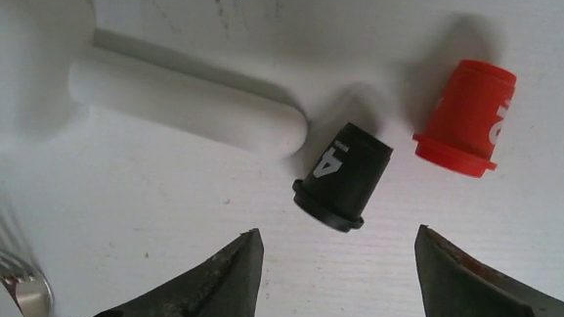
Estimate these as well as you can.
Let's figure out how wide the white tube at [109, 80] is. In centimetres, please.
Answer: ~2.3 centimetres.
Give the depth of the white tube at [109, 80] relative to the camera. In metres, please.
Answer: ~0.156 metres.
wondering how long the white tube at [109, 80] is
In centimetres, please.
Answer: ~9.9 centimetres.
